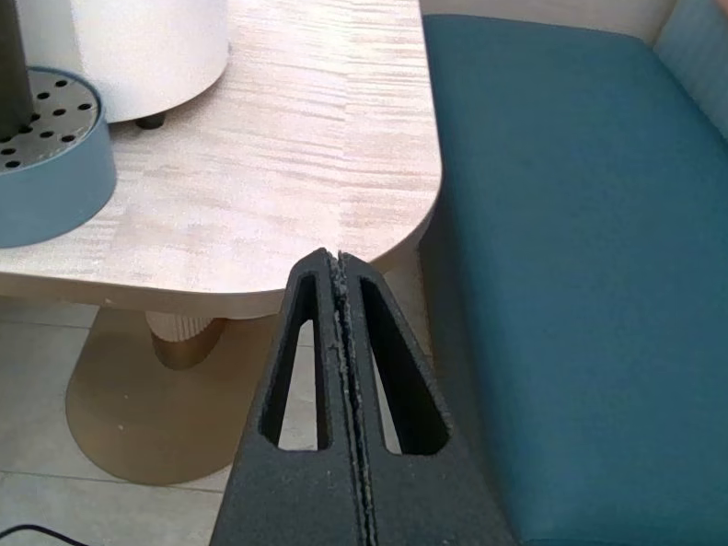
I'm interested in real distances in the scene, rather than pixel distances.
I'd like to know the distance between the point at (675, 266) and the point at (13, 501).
approx. 107.7 cm
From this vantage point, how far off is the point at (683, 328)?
approx. 77.7 cm
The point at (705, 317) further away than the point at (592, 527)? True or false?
true
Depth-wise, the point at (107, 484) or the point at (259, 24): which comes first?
the point at (259, 24)
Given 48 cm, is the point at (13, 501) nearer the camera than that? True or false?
false
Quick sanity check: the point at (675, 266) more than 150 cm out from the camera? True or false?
false
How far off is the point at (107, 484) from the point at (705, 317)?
approx. 92.6 cm
